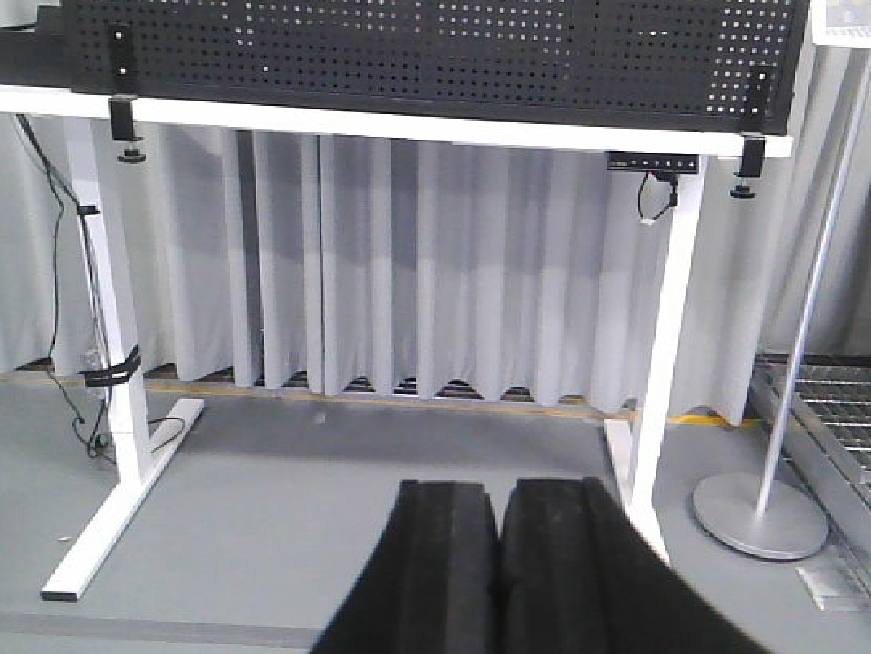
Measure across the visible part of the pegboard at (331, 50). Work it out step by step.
Real size ≈ 97.9 cm
Edge pixels: (69, 50), (797, 50)
Size in the image = 797 - 69 = 728 px
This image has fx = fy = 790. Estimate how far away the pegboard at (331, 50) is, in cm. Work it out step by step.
Depth = focal length · real size / size in the image = 790 · 97.9 / 728 = 106.2 cm
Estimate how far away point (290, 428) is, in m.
1.897
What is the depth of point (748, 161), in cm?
111.6
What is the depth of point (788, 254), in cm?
201.4
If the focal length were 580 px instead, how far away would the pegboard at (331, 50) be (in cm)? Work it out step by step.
Depth = focal length · real size / size in the image = 580 · 97.9 / 728 = 78.0 cm
